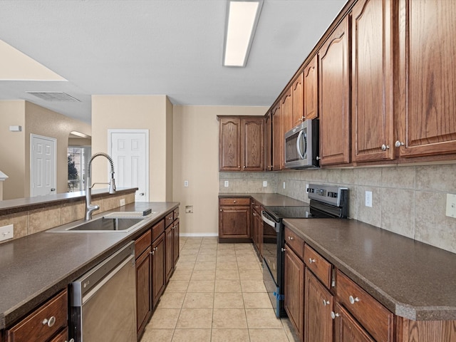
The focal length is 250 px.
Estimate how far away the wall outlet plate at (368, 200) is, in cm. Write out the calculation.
Opposite edges: (368, 190), (368, 207)
True span ≈ 12.4 cm
Span in the image = 207 - 190 = 17 px
Distance from the camera = focal length · true span / span in the image = 250 · 12.4 / 17 = 182.4 cm
